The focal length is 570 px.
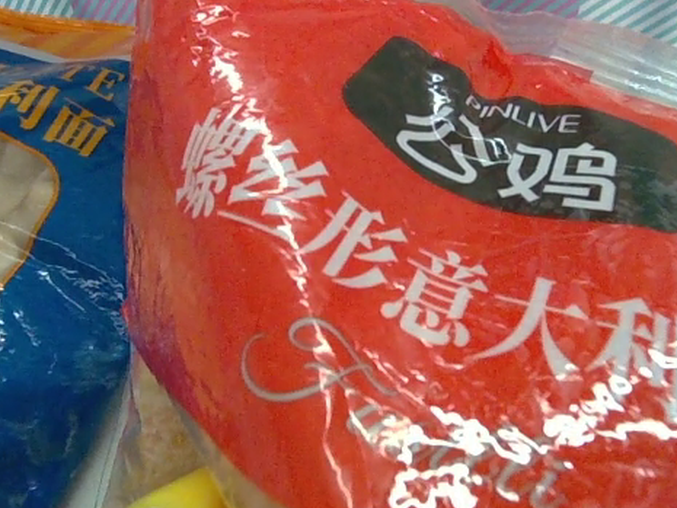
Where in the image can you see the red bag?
(460, 323)

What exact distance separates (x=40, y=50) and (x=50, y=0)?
393mm

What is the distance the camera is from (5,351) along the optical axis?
151mm

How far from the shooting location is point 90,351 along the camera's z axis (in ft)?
0.532

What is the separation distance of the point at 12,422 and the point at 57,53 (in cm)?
12.9

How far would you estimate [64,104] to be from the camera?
17.9 cm

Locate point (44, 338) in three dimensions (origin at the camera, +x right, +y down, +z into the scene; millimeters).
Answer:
(-79, 23, 157)

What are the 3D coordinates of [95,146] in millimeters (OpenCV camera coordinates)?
(-75, -33, 179)

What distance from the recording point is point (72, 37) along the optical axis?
217 mm

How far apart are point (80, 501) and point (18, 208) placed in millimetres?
83

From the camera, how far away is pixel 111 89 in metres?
0.187

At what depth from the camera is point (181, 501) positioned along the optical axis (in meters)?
0.067

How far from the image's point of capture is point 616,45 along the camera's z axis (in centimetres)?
38.8

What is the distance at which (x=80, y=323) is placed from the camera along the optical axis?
0.538ft
